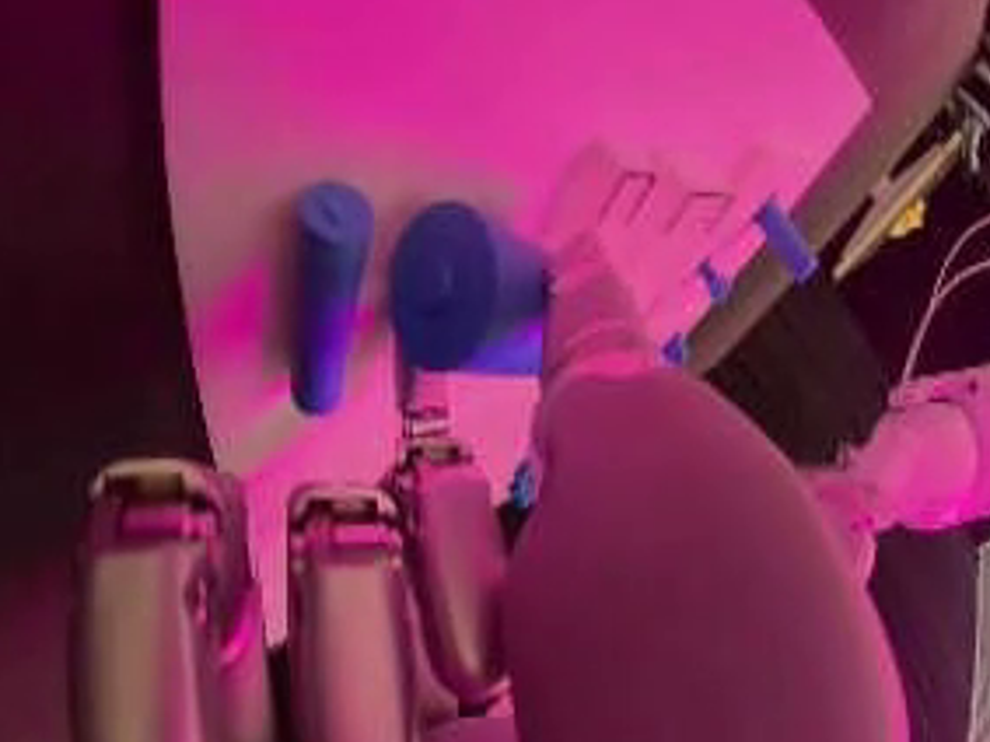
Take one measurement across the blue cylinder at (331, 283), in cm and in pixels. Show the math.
True size: about 4.6 cm
Endpoints: (328, 412), (335, 184)
Size in the image = sqrt((335 - 328)^2 + (412 - 184)^2) = 228 px
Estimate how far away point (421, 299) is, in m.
0.107
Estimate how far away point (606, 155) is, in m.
0.130
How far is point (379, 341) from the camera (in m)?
0.139
